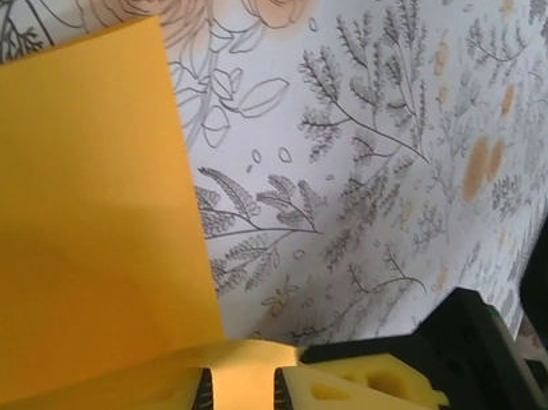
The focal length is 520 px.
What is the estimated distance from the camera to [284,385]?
0.08 meters

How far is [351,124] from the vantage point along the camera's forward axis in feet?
0.58

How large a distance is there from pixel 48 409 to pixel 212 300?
0.05m

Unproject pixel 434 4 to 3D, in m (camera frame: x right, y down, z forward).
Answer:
(0.062, -0.079, 0.207)

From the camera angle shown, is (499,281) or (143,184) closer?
(143,184)

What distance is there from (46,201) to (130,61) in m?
0.03

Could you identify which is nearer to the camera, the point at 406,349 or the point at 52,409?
the point at 52,409

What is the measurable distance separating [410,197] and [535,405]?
0.11 metres

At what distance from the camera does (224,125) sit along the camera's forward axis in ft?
0.41

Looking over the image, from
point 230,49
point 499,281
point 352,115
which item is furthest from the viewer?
point 499,281

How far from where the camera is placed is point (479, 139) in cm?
30.4

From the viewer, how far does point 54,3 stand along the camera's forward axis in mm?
83

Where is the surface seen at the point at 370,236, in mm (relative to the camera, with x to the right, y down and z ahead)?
(38, 13, 213)

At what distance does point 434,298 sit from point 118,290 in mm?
244

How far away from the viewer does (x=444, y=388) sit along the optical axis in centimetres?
14.3

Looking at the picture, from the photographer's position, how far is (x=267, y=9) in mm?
127

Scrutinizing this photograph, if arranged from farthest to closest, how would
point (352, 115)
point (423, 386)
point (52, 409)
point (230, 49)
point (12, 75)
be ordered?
point (352, 115) → point (423, 386) → point (230, 49) → point (52, 409) → point (12, 75)

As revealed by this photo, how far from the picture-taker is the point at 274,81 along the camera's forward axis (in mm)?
137

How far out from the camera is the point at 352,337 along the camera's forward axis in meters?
0.23

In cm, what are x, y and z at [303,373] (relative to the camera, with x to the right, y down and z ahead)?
(0.5, 2.7, 8.5)

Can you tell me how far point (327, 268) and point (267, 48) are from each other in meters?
0.09

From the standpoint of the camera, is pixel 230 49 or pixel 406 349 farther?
pixel 406 349

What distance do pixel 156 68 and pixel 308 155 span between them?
2.70 inches
